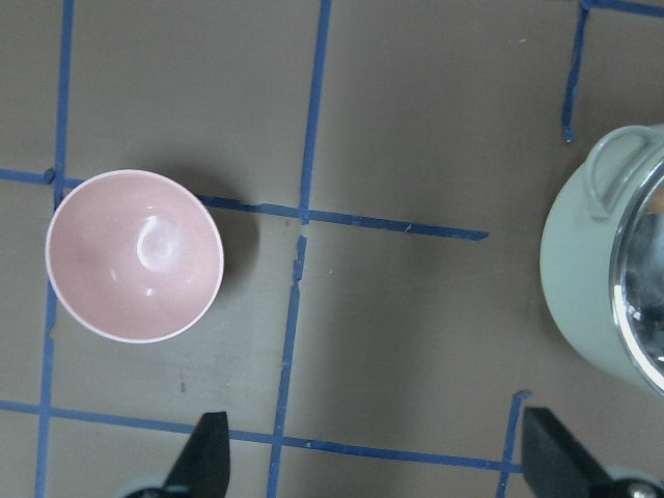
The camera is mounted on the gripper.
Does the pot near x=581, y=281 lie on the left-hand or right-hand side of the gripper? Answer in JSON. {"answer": "right"}
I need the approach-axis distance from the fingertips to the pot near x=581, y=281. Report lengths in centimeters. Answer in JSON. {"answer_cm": 26.3}
